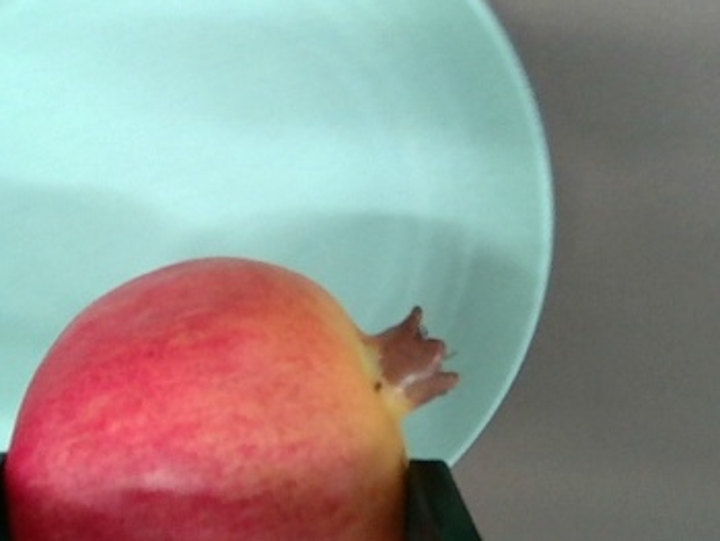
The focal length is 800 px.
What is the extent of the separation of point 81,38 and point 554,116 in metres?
0.14

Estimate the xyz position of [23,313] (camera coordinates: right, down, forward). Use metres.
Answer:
(-0.104, 0.014, 0.239)

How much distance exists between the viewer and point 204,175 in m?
0.23

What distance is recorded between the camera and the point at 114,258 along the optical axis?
0.774 feet

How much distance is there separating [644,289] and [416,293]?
0.08 meters

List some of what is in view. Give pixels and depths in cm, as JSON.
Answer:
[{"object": "bare green plate", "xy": [122, 68], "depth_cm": 21.3}, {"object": "fruit", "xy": [212, 461], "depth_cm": 12.7}]

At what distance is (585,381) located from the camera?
27.8 centimetres

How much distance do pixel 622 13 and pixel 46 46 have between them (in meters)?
0.16

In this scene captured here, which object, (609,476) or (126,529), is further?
(609,476)

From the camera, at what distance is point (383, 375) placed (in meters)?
0.15

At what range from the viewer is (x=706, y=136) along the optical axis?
24.8 centimetres

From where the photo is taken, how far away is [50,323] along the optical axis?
242 millimetres

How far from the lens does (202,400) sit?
129 millimetres

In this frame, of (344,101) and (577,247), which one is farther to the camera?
(577,247)

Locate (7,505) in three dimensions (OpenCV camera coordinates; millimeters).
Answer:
(-63, 42, 140)

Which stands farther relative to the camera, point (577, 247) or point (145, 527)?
point (577, 247)

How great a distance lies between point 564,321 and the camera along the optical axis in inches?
10.57

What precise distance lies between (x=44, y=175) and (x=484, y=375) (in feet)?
0.47
